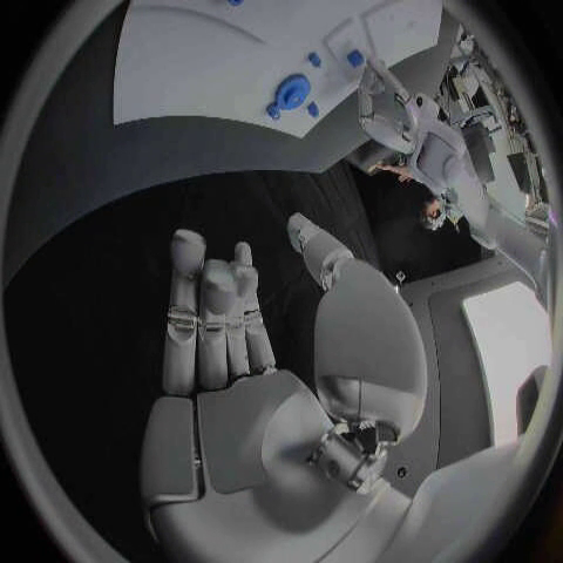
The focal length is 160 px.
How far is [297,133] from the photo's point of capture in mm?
319

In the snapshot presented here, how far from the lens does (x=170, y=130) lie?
0.148 meters

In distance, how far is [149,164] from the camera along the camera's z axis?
0.170 metres

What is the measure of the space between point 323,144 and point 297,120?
0.243 m

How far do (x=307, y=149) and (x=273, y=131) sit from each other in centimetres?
21.0

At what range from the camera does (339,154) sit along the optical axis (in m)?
0.609

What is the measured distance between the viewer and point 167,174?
217mm

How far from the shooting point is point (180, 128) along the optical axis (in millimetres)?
156

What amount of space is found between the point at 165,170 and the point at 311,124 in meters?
0.329

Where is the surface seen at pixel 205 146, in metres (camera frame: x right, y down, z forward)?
(-0.125, -0.189, 0.221)

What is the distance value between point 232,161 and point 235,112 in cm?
13.5

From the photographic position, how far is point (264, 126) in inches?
10.01

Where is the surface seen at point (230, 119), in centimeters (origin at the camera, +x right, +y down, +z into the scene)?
(-7.4, -20.5, 19.3)

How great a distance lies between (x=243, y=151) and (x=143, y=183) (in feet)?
0.695

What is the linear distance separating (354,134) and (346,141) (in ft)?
0.144

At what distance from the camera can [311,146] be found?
1.414ft

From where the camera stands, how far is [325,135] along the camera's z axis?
39.8 cm

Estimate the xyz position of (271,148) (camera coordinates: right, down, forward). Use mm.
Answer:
(-15, -268, 346)
